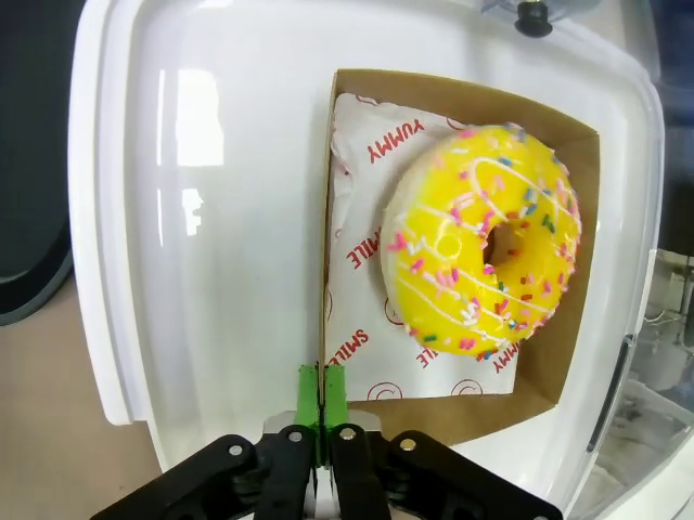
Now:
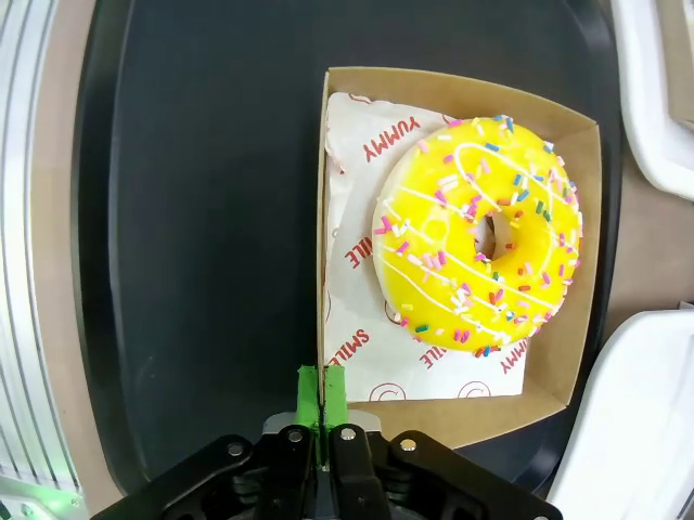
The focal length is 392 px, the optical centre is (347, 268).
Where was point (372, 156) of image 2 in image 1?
moved
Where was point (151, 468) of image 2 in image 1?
out of view
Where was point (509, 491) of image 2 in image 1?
on the gripper
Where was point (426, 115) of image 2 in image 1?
moved
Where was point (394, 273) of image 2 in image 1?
moved
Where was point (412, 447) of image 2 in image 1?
on the gripper
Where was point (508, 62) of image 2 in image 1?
out of view
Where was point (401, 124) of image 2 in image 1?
moved
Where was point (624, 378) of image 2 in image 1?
[245, 65]
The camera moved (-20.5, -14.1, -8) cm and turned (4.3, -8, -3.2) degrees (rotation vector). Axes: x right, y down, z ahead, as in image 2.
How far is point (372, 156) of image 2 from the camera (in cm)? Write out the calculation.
Match in image 1: it moved, so can't triangulate
Estimated depth ≈ 13.8 cm
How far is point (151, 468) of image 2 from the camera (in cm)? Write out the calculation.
Match in image 1: out of view, so can't triangulate
Estimated depth ≈ 17.4 cm
